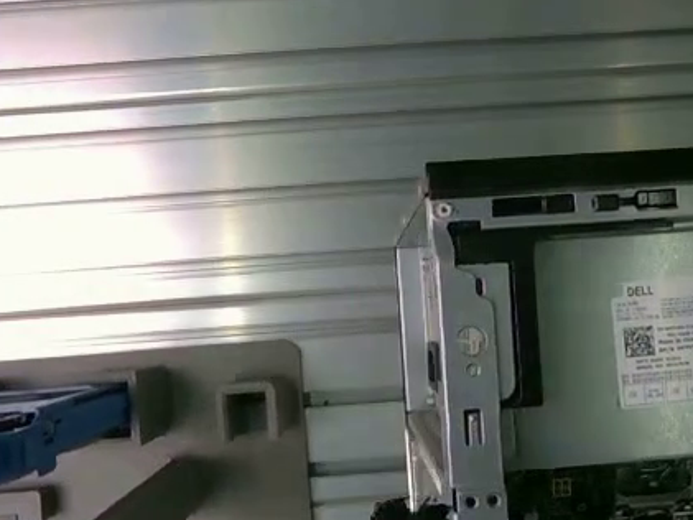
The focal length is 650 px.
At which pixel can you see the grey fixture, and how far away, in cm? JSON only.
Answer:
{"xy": [173, 515], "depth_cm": 30.8}

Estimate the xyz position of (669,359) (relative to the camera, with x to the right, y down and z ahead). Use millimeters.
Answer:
(108, 33, 211)

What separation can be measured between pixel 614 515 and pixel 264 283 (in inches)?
9.11

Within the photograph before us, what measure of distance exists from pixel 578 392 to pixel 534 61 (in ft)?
0.780

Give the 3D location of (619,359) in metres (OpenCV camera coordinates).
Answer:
(0.091, 0.033, 0.211)

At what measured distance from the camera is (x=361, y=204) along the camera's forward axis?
37.7 centimetres

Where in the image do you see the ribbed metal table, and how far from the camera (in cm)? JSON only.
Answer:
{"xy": [173, 88], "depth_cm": 38.6}

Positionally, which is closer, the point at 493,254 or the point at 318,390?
the point at 493,254

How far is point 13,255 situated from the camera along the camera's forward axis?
1.245 feet

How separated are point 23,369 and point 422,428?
22.6 centimetres

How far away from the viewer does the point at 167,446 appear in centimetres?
36.0

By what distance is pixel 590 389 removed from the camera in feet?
0.691

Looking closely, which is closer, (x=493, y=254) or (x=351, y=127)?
(x=493, y=254)

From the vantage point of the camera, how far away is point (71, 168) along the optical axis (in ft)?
1.257

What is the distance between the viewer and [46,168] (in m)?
0.384

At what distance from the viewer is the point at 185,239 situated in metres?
0.378

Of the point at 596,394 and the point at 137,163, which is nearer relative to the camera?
the point at 596,394

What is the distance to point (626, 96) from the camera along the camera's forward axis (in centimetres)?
38.1

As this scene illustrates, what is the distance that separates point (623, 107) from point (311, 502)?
0.291 meters
